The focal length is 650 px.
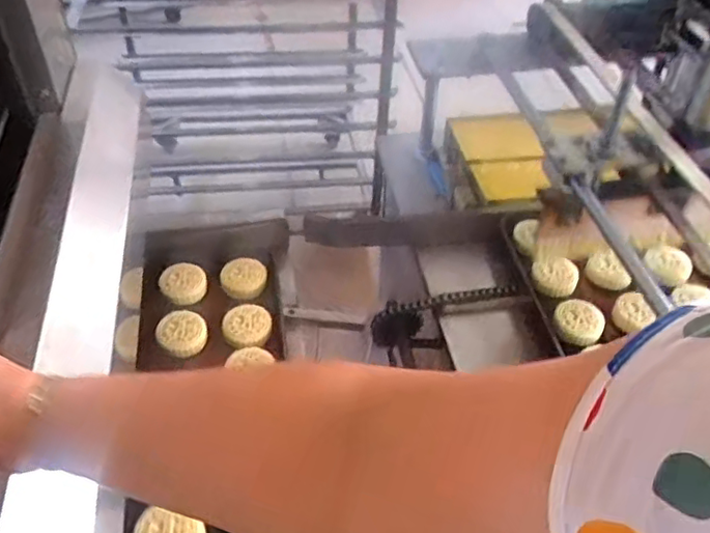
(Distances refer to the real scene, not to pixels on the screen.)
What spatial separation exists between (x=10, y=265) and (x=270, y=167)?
1574mm

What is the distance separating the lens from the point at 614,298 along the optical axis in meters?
1.027

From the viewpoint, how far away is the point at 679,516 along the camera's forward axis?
0.220 meters

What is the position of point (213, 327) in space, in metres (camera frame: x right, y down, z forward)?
(-0.216, 0.092, 0.983)

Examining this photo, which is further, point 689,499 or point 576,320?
point 576,320

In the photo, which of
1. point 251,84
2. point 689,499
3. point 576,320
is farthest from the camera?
point 251,84

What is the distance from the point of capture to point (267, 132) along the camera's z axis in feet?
6.994

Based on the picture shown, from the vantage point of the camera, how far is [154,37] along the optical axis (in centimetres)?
214.6

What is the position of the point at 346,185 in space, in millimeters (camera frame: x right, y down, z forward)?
(-25, -244, 1937)

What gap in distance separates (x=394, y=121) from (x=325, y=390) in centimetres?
149.2

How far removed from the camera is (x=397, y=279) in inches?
54.37

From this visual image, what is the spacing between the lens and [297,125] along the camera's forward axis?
7.800 feet

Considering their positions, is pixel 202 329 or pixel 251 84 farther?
pixel 251 84

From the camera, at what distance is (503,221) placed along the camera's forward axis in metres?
1.126

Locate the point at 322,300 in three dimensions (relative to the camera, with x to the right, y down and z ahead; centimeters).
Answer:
(-10.6, 11.1, 212.3)

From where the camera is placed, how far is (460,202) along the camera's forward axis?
3.685 feet

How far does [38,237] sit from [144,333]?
269 millimetres

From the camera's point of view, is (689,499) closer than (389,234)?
Yes

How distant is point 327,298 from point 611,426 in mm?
1887

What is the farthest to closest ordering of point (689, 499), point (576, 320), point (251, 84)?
point (251, 84)
point (576, 320)
point (689, 499)

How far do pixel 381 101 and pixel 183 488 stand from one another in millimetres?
1422

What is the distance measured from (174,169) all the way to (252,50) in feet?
1.555

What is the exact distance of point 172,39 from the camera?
2131 millimetres
